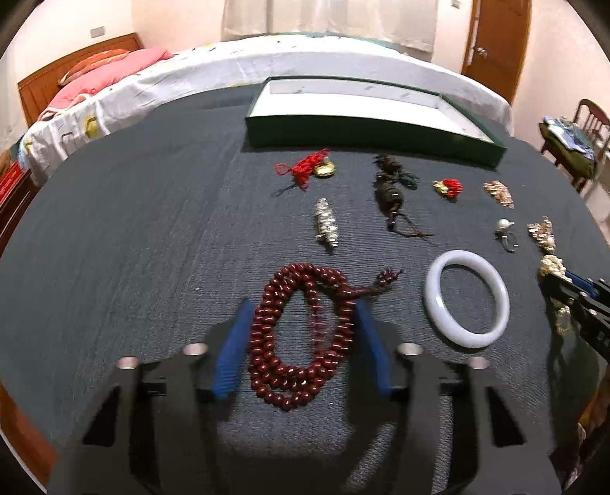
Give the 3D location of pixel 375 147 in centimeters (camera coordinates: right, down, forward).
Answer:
(7.5, -10.7, 23.2)

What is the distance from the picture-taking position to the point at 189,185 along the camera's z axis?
192 millimetres

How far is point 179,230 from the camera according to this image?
15.9cm

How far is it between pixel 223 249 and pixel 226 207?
0.132 feet

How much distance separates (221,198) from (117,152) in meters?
0.250

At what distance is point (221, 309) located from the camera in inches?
4.91

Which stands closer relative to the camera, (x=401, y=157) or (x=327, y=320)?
(x=327, y=320)

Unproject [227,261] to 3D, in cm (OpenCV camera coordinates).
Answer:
(-4.9, 0.9, 14.5)

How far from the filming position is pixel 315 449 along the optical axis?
8.1 cm

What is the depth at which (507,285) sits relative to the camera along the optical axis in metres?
0.132

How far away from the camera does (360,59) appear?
0.437 metres

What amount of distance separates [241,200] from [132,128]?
35.3 cm

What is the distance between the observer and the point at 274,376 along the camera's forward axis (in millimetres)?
102

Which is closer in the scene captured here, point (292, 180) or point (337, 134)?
point (292, 180)

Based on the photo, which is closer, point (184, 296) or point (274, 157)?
point (184, 296)

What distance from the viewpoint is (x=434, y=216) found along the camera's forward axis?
0.568 ft

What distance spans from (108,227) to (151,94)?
22.24 inches
